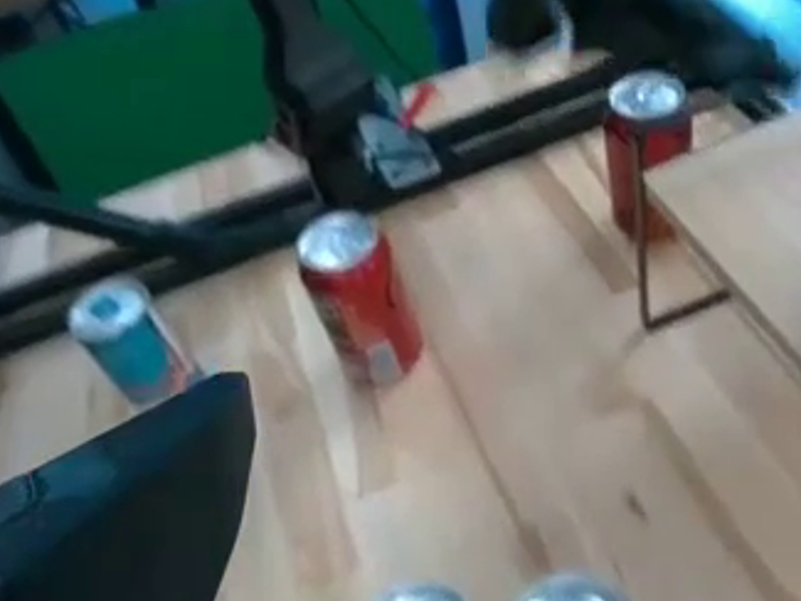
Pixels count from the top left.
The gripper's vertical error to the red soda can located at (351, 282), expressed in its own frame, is 13 centimetres down.
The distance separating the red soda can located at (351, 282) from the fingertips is 43 centimetres.
